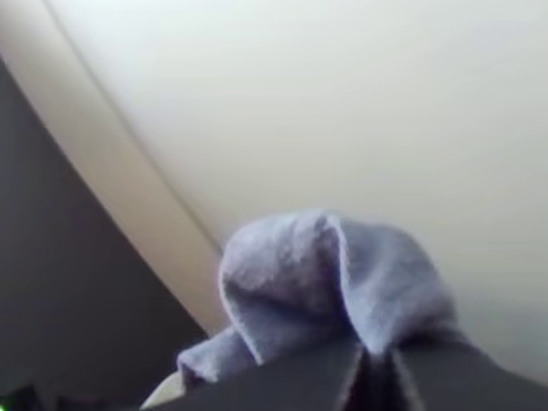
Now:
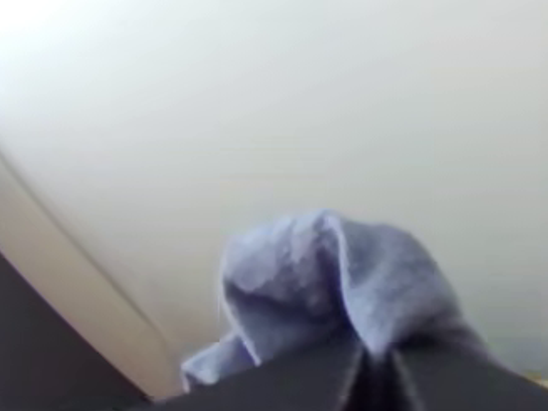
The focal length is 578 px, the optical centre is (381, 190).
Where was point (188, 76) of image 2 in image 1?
[332, 57]
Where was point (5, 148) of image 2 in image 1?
[121, 102]
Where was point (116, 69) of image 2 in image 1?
[255, 41]
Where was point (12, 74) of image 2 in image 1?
[139, 32]
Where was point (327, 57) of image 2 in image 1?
[481, 58]
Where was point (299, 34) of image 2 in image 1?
[455, 32]
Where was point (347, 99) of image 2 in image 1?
[495, 101]
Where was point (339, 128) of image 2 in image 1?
[481, 128]
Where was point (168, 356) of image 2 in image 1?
hidden
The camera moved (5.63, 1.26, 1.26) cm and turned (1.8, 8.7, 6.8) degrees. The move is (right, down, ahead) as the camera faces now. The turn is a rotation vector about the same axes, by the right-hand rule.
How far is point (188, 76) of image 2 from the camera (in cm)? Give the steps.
Match in image 1: (332, 57)
Lens distortion: too large to triangulate
Depth ≈ 70.3 cm
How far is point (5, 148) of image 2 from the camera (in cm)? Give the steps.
Match in image 1: (121, 102)
Lens distortion: too large to triangulate
Depth ≈ 104.5 cm
